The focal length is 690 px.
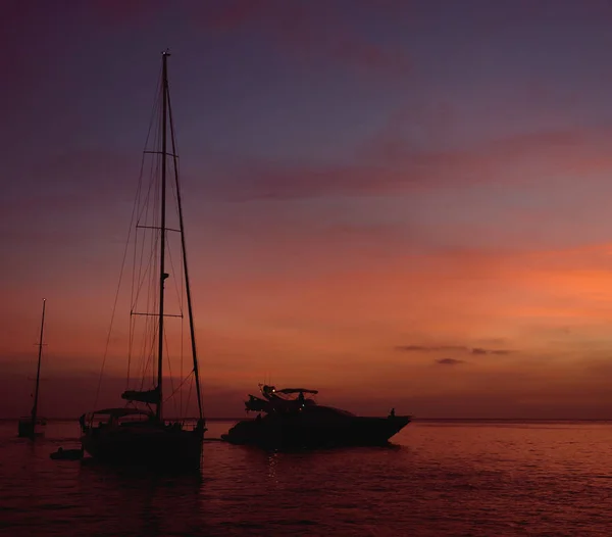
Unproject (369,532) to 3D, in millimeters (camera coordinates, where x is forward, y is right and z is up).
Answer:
(27938, 2595, -10732)

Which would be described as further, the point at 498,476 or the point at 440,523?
the point at 498,476

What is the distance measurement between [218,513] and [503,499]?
16.5 meters

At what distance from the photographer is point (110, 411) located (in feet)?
172

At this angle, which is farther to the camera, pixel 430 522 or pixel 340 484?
pixel 340 484

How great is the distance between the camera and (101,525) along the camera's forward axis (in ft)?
95.0

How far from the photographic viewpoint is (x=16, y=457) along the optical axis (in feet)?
219

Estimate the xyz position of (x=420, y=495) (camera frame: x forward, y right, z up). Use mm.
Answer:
(39875, 6666, -13185)

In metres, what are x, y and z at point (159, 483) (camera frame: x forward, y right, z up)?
(42.59, -9.08, -13.32)

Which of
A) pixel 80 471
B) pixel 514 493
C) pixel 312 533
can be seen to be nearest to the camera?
pixel 312 533

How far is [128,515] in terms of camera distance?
31.4 metres

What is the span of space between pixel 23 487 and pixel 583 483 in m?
37.4

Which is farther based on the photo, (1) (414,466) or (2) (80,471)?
(1) (414,466)

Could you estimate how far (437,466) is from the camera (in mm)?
62156

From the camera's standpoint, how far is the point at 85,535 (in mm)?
26766

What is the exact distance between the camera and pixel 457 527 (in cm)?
2941

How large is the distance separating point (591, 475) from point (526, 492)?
608 inches

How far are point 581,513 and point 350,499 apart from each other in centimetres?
1182

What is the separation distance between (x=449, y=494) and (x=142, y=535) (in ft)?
67.2

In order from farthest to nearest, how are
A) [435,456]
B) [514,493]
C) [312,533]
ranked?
[435,456], [514,493], [312,533]

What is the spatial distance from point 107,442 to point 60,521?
1769 cm

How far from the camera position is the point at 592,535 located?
2822cm

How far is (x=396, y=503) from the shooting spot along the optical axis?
118 ft
